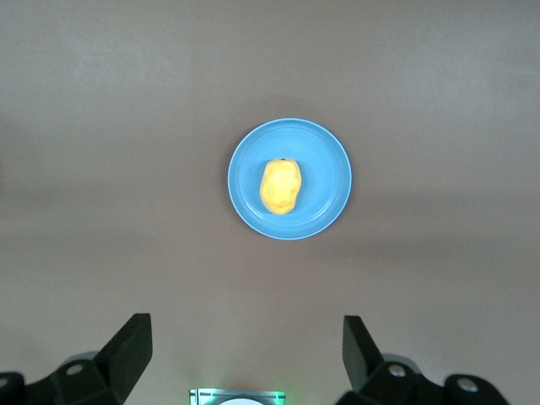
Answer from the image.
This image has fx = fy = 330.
Operator: Can I get the width of the blue plate, in inches?
Robot: Approximately 7.8 inches.
Operator: Please tell me the depth of the blue plate as seen from the camera. (Unit: inches)
Robot: Approximately 20.7 inches.
